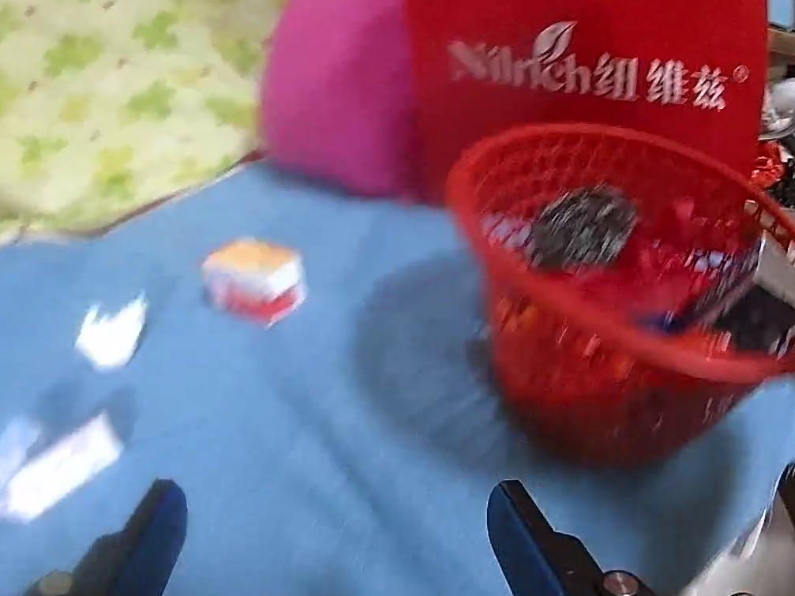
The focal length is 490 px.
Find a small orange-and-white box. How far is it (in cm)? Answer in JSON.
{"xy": [254, 281], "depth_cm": 38.5}
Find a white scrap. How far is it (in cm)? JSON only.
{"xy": [114, 332], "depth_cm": 41.8}
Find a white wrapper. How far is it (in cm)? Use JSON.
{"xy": [51, 470], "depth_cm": 32.4}
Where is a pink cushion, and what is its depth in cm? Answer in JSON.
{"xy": [335, 72], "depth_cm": 49.4}
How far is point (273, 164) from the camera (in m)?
0.76
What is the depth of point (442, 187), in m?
0.48
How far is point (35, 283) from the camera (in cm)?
60.5
